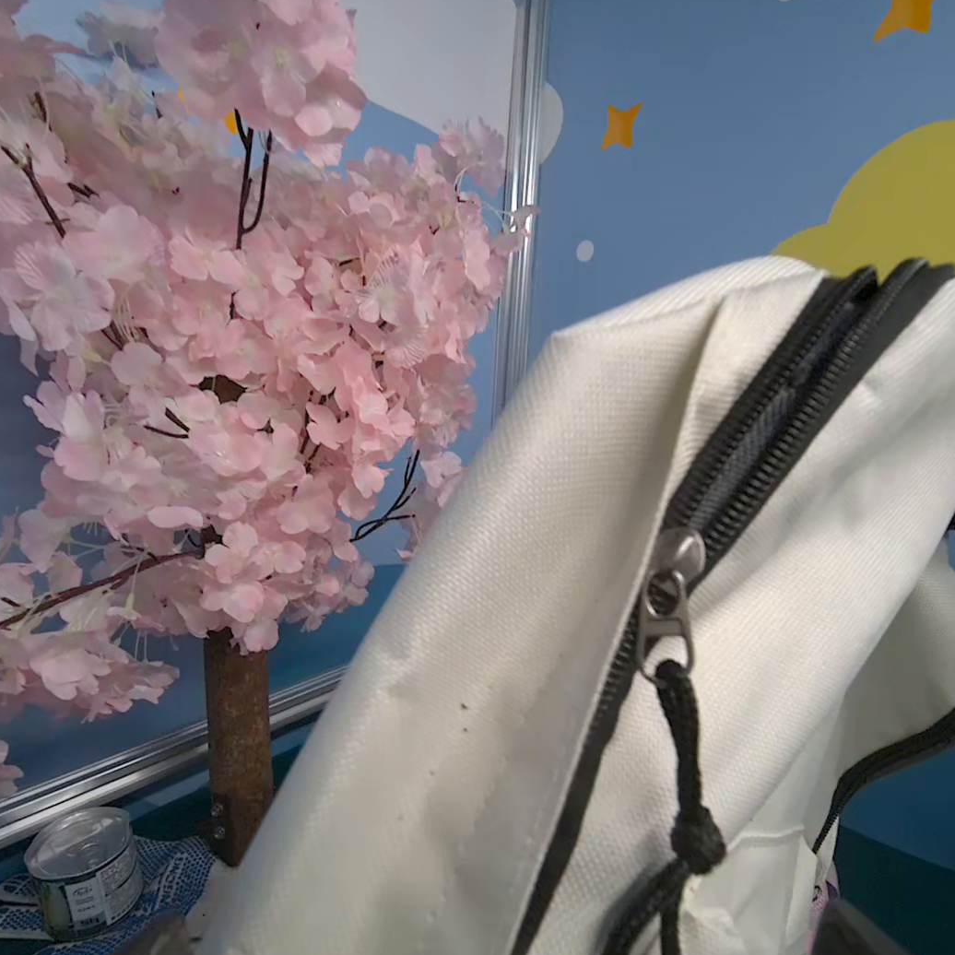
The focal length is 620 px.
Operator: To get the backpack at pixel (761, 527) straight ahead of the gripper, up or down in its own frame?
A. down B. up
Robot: B.
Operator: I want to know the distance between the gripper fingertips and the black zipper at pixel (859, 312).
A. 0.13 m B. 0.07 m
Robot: A.
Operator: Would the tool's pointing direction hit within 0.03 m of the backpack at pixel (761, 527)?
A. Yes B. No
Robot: B.
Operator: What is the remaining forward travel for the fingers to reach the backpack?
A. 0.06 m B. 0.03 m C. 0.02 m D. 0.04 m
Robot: A.
